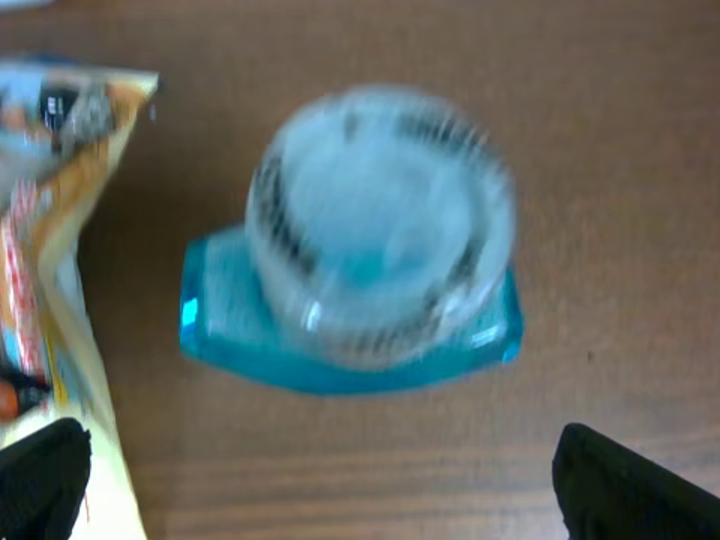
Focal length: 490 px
Which is nearer to us in this shot, the yellow bag at (9, 225) or the surface at (584, 144)? Reply in plain English. -> Comparing the yellow bag at (9, 225) with the surface at (584, 144), the nearer to the camera is the yellow bag at (9, 225).
Roughly how far is the surface at (584, 144) from the surface at (249, 120) in the actual scene in cm? A rough figure will do. Reply in plain English. -> A straight line from the surface at (584, 144) to the surface at (249, 120) would be 17 centimetres long.
How far is the surface at (473, 86) from where the picture was taken in cm? A rough figure will do. Reply in plain English. -> The depth of the surface at (473, 86) is 26 centimetres.
